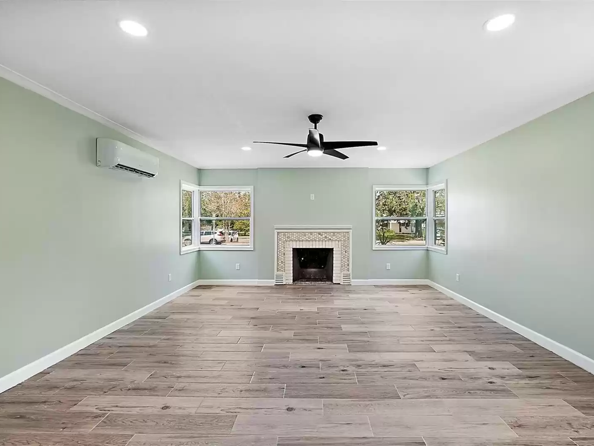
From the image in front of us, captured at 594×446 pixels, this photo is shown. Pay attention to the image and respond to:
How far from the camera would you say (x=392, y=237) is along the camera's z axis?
7108 mm

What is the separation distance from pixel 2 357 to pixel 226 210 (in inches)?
189

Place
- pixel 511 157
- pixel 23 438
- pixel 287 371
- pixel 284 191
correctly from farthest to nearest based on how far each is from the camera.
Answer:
1. pixel 284 191
2. pixel 511 157
3. pixel 287 371
4. pixel 23 438

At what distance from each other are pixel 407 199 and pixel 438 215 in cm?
75

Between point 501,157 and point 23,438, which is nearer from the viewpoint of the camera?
point 23,438

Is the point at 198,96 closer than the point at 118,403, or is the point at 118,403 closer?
the point at 118,403

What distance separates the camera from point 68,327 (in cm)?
335

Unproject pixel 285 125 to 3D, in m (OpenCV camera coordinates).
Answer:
(-0.13, -1.13, 3.97)

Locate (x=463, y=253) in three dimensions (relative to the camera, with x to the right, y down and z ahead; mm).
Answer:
(2653, 480, 5329)

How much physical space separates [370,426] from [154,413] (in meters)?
1.45

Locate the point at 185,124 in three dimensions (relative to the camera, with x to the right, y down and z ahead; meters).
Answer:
(-1.29, -1.15, 4.01)

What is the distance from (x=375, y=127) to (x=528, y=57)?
1.90 metres

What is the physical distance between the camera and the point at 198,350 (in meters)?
3.49

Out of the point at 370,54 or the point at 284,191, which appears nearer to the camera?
the point at 370,54

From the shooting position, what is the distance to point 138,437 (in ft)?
6.91

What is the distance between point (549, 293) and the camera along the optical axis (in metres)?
3.37

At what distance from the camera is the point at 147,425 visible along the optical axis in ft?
7.27

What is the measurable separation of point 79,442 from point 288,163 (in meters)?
5.25

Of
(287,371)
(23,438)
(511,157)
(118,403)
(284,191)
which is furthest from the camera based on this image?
(284,191)

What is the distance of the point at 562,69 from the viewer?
2.45m

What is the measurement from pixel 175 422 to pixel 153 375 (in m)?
0.81

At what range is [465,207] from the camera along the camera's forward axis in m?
5.26

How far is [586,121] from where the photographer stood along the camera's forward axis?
9.61 feet
